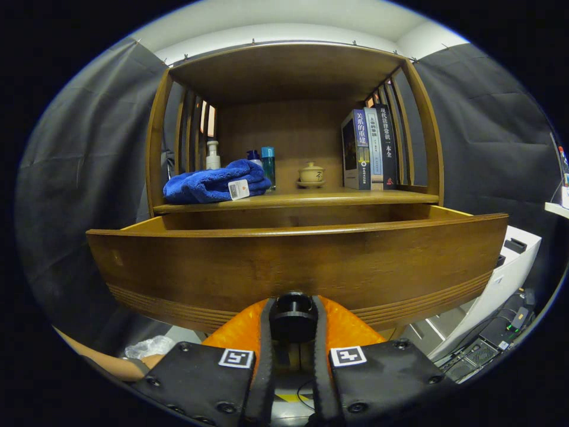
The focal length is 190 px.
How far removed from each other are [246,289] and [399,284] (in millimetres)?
136

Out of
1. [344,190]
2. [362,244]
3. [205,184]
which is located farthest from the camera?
[344,190]

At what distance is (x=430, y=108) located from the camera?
24.0 cm

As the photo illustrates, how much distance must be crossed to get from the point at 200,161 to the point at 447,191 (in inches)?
54.26

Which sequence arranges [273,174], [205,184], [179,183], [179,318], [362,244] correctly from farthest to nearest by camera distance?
[273,174], [179,183], [205,184], [179,318], [362,244]

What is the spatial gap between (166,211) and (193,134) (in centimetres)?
29.5

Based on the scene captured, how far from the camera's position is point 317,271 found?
144 mm

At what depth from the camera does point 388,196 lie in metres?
0.297

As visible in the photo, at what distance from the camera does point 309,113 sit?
2.015ft

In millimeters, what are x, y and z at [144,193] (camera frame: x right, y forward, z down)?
(-809, 905, -141)

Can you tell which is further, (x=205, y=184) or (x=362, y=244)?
(x=205, y=184)

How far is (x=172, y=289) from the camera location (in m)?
0.156

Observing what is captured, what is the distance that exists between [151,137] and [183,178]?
13.2 cm

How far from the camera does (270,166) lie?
1.851ft

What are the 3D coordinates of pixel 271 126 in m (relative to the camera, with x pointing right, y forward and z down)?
(-0.049, 0.634, -0.359)

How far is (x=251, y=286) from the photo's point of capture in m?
0.149

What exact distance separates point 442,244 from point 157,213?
0.445 m

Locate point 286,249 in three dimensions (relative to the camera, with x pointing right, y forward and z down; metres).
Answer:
(0.001, 0.142, 0.031)

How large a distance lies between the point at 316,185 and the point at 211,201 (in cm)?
34.5

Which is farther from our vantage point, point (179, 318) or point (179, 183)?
point (179, 183)

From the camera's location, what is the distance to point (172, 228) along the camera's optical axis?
0.353 metres

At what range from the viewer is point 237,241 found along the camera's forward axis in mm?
143
